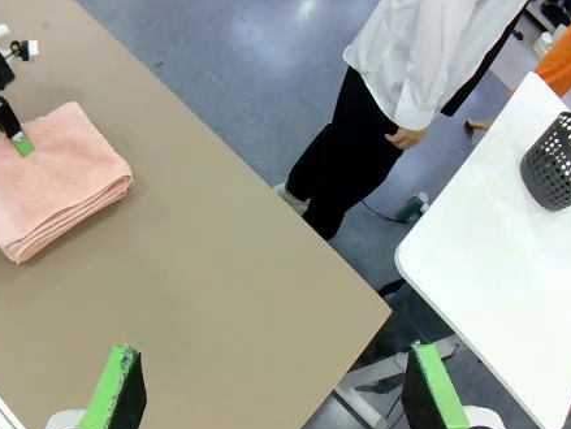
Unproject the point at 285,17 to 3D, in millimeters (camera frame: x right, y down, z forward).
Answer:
(11, -1133, 2543)

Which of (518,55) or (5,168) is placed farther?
(518,55)

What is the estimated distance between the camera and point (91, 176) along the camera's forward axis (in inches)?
27.83

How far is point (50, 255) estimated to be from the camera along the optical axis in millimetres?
680

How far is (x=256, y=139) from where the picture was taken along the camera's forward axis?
6.742 ft

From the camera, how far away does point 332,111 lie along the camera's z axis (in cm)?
230.4

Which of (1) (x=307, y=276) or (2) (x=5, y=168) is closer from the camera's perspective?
(2) (x=5, y=168)

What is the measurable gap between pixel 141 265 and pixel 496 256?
2.587 feet

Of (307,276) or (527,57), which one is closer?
(307,276)

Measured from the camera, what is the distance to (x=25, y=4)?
89.4cm

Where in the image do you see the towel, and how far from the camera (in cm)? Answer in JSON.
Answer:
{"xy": [47, 180], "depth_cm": 67.8}

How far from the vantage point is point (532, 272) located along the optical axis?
3.460 feet

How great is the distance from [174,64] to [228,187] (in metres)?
1.47

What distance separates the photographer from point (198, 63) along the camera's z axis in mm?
2146

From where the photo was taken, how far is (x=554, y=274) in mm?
1086

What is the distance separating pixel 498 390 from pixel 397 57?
5.461ft

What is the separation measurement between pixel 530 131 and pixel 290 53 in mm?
1418

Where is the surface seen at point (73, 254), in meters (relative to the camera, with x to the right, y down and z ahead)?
(-0.338, 0.061, 0.695)
